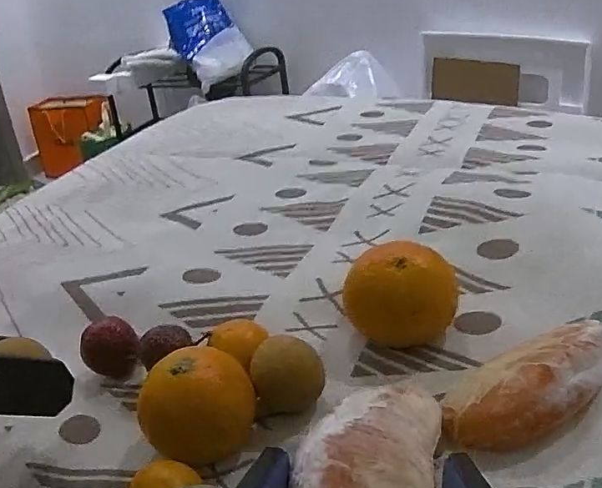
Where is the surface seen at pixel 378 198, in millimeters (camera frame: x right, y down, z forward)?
(40, -24, 327)

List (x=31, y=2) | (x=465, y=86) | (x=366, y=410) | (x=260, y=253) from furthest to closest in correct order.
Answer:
(x=31, y=2), (x=465, y=86), (x=260, y=253), (x=366, y=410)

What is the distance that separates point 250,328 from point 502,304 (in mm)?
100

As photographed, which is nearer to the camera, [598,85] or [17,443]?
[17,443]

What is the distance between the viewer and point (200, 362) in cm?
19.2

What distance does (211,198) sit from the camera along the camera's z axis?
36.7cm

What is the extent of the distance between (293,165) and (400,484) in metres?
0.293

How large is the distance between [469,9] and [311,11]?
0.482 meters

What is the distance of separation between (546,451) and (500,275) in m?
0.095

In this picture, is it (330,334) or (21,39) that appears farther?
(21,39)

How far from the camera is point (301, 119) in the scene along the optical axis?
0.481 metres

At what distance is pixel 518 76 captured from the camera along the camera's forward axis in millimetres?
1516

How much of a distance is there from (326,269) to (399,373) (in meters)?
0.071

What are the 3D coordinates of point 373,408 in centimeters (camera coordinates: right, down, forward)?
(1.6, 3.7, 13.8)

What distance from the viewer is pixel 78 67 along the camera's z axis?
2.363 meters

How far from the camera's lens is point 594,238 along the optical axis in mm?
258

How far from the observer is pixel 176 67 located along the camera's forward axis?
194.1cm

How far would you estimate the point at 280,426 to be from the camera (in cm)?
20.3

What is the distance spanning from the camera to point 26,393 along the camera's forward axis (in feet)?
0.572

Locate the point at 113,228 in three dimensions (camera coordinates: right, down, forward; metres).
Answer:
(-0.109, -0.010, 0.353)

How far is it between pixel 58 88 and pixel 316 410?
2603mm

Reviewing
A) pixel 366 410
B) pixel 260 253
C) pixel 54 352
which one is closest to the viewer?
pixel 366 410

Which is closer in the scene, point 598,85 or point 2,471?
point 2,471
